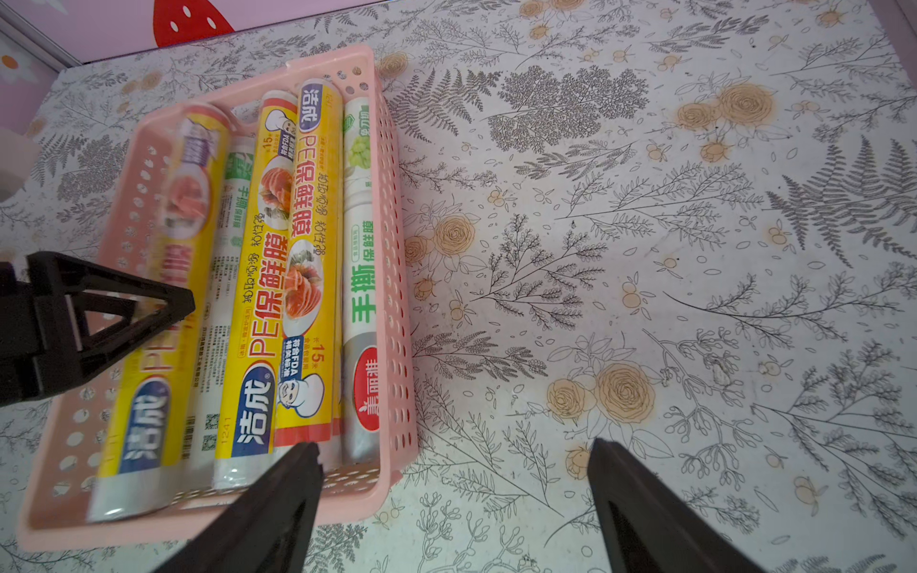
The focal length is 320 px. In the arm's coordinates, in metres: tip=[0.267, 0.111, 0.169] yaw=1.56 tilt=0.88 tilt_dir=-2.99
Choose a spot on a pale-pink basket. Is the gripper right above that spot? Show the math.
Pale-pink basket: pixel (355, 480)
Spot straight below the gripper: (495, 443)
Offset right in the image ≈ -0.080 m
Offset up in the image ≈ -0.018 m
Image right, in the arm's axes = (cos(yaw), sin(yaw)) = (cos(1.56), sin(1.56)) = (0.011, 1.000)
Image up, in the arm's axes = (-sin(yaw), cos(yaw)) = (-1.000, 0.011)
Move = offset right × image right + offset up × image up = -0.080 × (0.011, 1.000) + (-0.018) × (-1.000, 0.011) = (0.017, -0.080) m
Target = tip + move = (0.267, 0.111) + (0.017, -0.080) = (0.284, 0.031) m
Length of the move = √(0.017² + (-0.080)²) = 0.082 m
Lined up (within 0.02 m)? 0.082 ≥ 0.02, so no
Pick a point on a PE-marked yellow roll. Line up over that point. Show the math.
PE-marked yellow roll: pixel (138, 480)
Spot straight below the gripper: (495, 443)
Offset right in the image ≈ -0.225 m
Offset up in the image ≈ -0.021 m
Image right, in the arm's axes = (cos(yaw), sin(yaw)) = (cos(1.56), sin(1.56)) = (0.011, 1.000)
Image up, in the arm's axes = (-sin(yaw), cos(yaw)) = (-1.000, 0.011)
Move = offset right × image right + offset up × image up = -0.225 × (0.011, 1.000) + (-0.021) × (-1.000, 0.011) = (0.019, -0.225) m
Target = tip + move = (0.267, 0.111) + (0.019, -0.225) = (0.286, -0.114) m
Length of the move = √(0.019² + (-0.225)²) = 0.226 m
Already lined up (within 0.02 m)? 0.226 ≥ 0.02, so no
